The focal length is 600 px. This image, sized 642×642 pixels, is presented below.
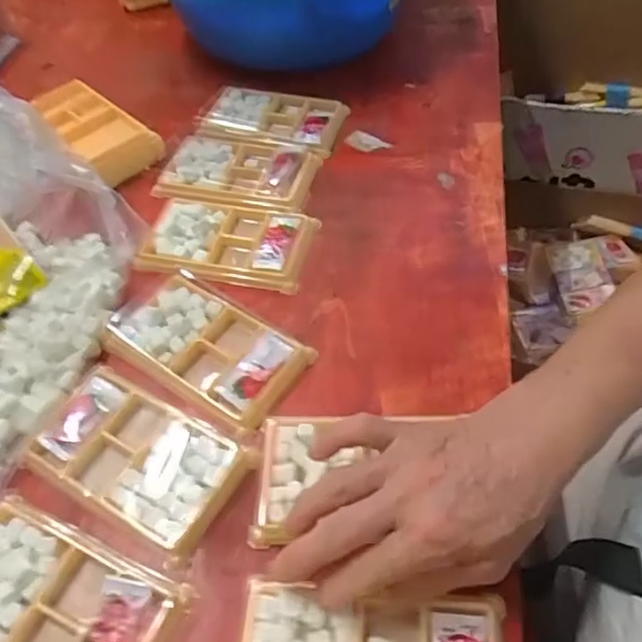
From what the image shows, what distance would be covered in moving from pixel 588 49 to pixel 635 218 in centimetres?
35.9

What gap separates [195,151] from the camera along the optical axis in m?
0.566

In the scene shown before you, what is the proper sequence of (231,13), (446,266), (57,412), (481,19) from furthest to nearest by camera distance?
(481,19) > (231,13) > (446,266) > (57,412)

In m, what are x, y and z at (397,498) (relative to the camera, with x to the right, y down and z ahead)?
(0.038, 0.086, 0.303)

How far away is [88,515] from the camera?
387 mm

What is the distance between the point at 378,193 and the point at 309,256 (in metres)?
0.098

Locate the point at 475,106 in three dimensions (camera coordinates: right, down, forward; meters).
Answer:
(0.161, -0.224, 0.603)

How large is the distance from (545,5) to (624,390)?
87.7 cm

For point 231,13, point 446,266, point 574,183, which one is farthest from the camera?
point 574,183

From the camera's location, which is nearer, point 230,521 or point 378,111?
point 230,521

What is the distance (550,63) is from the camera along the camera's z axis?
103.0 centimetres

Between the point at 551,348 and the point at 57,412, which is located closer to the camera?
the point at 57,412

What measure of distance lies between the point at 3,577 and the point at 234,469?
136mm

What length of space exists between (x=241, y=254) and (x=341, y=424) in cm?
21.0

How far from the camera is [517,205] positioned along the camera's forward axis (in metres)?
0.878

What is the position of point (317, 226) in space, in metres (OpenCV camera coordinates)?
(-0.003, -0.081, 0.506)

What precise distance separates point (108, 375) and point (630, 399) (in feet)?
1.108

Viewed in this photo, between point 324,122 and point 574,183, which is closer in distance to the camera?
point 324,122

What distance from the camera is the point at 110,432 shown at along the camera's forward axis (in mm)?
409

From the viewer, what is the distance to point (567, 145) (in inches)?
31.35

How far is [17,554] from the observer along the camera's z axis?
14.37 inches

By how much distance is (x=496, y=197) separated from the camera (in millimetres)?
511

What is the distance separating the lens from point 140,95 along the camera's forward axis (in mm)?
615
